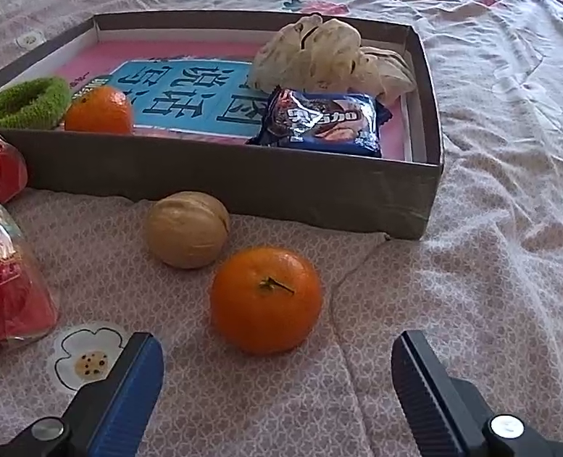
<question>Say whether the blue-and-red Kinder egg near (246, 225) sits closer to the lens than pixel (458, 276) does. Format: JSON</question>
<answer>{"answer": null}</answer>
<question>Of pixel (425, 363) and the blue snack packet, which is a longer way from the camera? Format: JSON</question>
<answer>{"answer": "blue snack packet"}</answer>
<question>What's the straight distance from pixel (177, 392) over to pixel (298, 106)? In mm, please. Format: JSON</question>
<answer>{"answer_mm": 143}</answer>
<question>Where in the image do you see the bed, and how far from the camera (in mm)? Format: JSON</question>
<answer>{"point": [539, 124], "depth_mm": 281}</answer>
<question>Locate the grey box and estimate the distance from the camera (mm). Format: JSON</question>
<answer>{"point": [213, 174], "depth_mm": 193}</answer>
